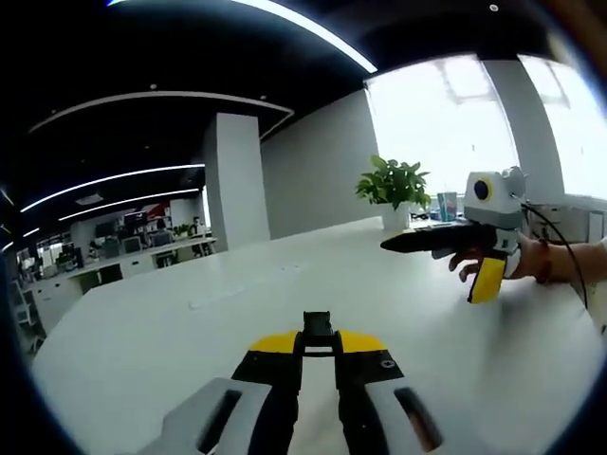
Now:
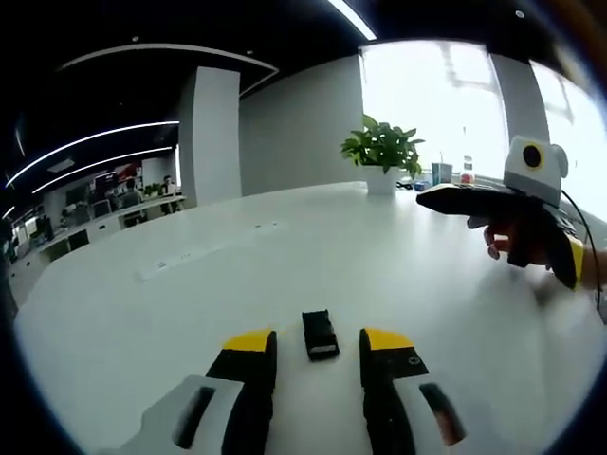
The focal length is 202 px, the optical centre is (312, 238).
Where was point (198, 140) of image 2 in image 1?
[224, 184]
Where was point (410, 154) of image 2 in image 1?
[417, 186]
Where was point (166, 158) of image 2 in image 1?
[194, 200]
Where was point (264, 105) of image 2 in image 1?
[283, 147]
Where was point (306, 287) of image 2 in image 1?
[314, 311]
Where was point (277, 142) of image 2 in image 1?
[300, 183]
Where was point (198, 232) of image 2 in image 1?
[234, 273]
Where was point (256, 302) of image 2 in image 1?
[279, 320]
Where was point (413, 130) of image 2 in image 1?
[418, 164]
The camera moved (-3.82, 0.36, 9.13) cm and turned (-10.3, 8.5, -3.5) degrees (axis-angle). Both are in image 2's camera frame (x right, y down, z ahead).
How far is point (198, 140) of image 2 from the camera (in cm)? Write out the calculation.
Match in image 1: (224, 184)
Lens distortion: too large to triangulate
Depth by eye ≈ 190.7 cm
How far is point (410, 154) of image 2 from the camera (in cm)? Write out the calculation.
Match in image 1: (417, 186)
Lens distortion: too large to triangulate
Depth by eye ≈ 73.4 cm
